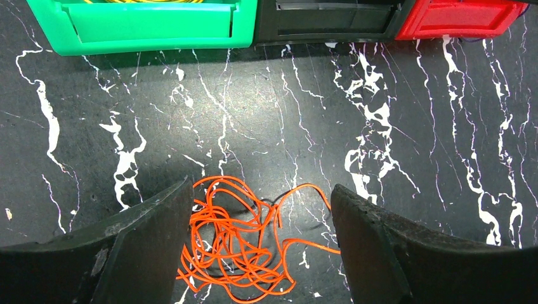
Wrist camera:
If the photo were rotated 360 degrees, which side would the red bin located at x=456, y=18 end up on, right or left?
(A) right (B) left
(A) right
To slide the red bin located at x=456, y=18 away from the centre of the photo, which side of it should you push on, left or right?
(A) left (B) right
(A) left
